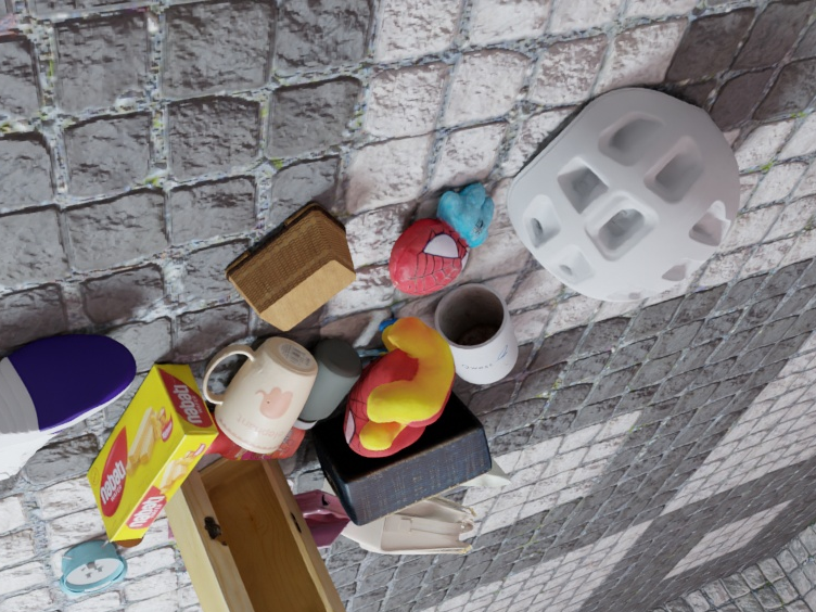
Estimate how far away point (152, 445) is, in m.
1.026
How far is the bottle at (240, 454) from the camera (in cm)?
114.1
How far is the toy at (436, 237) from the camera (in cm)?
99.4
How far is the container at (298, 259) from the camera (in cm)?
92.4
